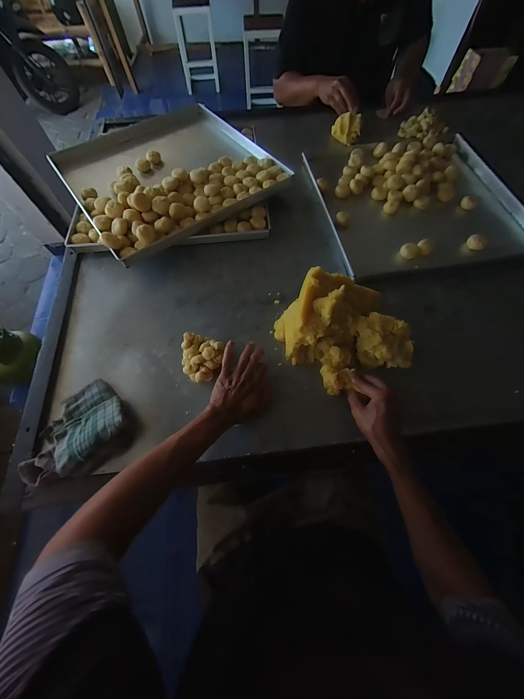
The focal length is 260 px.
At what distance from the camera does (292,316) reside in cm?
50.9

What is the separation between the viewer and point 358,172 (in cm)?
73.8

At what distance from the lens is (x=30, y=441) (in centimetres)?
46.5

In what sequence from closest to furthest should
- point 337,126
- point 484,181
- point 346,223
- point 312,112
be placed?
1. point 346,223
2. point 484,181
3. point 337,126
4. point 312,112

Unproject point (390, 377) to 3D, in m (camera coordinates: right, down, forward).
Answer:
(0.335, 0.073, 0.666)

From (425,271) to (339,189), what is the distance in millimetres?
338

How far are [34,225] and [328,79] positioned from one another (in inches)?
64.85

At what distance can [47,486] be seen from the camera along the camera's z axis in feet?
1.434

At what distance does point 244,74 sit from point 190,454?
282.7 cm

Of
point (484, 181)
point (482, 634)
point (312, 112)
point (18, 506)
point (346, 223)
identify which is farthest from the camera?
point (312, 112)

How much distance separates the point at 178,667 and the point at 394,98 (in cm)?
153.8

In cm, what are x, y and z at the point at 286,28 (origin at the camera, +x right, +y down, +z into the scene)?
(8.6, -111.2, 88.3)

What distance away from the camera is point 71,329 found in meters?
0.568

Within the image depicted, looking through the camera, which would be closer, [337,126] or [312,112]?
[337,126]

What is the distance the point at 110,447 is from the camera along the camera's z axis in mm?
444

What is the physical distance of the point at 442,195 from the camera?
27.62 inches

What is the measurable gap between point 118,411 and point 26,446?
0.583 feet

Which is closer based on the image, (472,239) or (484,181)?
(472,239)

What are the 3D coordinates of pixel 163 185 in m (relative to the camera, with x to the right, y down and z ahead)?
(-0.255, -0.426, 0.662)

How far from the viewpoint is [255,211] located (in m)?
0.681

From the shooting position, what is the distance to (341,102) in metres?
0.851

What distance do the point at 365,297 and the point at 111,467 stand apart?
59.0 cm

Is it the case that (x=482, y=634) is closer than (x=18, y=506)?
Yes
